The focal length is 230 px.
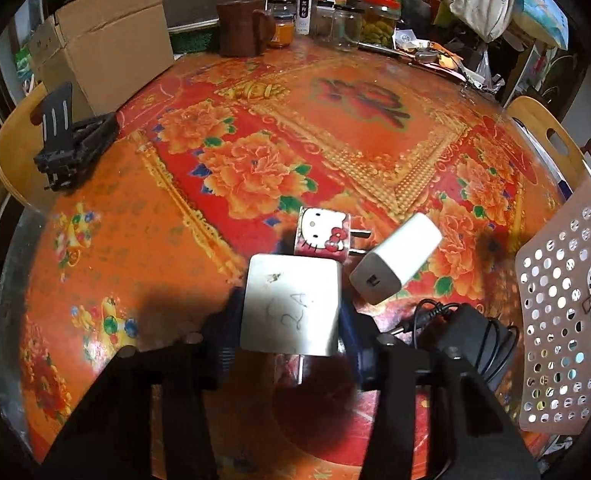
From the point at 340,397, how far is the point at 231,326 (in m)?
0.09

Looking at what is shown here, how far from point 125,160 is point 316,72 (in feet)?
1.03

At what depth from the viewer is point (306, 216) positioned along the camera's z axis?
0.14 metres

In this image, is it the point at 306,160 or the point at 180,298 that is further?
the point at 306,160

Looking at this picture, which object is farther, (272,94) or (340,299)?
(272,94)

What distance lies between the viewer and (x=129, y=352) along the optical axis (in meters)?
0.06

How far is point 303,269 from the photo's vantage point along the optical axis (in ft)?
0.38

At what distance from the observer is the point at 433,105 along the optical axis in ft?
1.00

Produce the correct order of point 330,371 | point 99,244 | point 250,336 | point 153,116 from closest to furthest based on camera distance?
1. point 250,336
2. point 330,371
3. point 99,244
4. point 153,116

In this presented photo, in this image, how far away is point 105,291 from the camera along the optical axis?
5.42 inches

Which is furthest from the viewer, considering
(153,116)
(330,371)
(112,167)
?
(153,116)

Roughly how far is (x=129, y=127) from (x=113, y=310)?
0.25m

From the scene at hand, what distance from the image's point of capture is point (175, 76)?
30.9cm

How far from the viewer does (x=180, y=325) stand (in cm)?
13.5

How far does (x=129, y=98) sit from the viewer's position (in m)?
0.28

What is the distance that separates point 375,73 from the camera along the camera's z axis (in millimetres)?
336

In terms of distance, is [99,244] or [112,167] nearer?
[99,244]

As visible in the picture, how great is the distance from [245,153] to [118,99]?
0.30 meters

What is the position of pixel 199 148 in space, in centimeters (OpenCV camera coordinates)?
(-9.8, -9.4, 21.2)

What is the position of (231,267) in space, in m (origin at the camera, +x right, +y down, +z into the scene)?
(-0.044, 0.019, 0.158)

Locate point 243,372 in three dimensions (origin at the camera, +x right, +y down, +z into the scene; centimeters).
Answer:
(-3.2, 8.2, 12.6)

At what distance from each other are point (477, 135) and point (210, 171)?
41.7 cm

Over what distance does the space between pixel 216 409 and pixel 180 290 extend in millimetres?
85
